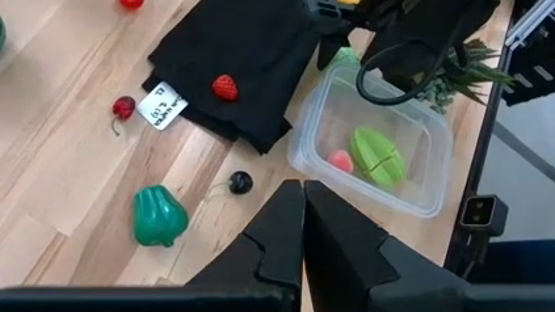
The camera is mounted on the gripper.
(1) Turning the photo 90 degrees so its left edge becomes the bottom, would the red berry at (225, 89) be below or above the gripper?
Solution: below
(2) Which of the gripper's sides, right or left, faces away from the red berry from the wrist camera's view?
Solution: right
